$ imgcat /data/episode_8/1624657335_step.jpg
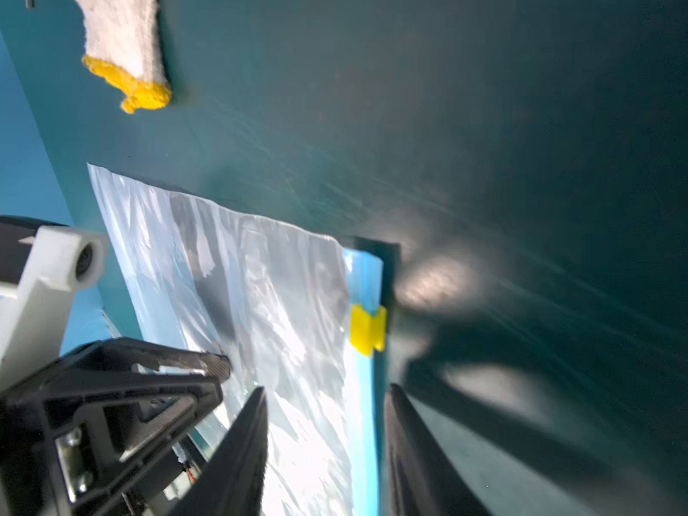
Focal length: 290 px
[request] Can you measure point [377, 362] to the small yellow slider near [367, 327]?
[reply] 1.8 cm
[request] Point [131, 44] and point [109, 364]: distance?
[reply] 16.1 cm
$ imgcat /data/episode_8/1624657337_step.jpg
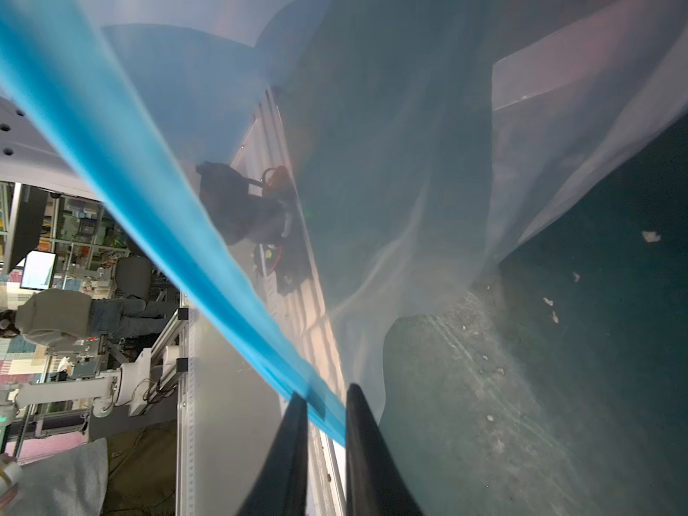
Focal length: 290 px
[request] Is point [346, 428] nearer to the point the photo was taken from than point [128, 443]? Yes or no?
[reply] yes
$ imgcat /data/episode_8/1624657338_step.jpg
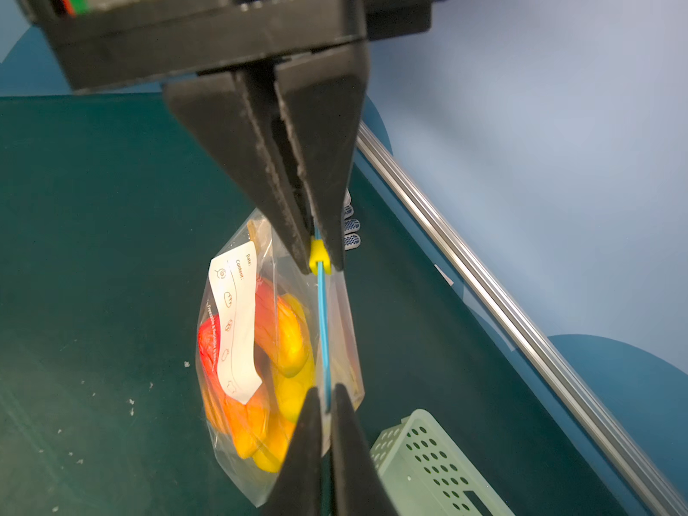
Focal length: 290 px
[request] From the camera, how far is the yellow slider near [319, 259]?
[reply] 11.6 cm
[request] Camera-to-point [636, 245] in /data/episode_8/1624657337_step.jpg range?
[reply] 17.6 cm
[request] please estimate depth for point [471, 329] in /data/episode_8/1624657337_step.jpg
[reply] 23.2 cm
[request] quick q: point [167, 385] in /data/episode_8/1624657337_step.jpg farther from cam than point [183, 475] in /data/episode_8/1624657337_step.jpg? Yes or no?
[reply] yes
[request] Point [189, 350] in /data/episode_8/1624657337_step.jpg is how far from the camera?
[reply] 71.2 cm
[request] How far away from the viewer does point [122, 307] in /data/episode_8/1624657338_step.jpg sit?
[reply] 34.0 cm
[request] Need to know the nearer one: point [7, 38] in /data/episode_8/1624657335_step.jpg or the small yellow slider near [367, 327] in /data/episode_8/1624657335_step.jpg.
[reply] the small yellow slider near [367, 327] in /data/episode_8/1624657335_step.jpg
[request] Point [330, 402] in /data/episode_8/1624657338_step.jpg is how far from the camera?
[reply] 8.5 cm
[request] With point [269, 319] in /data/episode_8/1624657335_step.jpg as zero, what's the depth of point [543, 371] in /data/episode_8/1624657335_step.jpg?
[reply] -6.9 cm
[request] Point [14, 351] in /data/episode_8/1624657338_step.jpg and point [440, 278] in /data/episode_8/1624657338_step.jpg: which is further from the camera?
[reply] point [440, 278] in /data/episode_8/1624657338_step.jpg
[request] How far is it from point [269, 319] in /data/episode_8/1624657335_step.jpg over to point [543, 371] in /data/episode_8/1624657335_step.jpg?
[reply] 10.7 cm
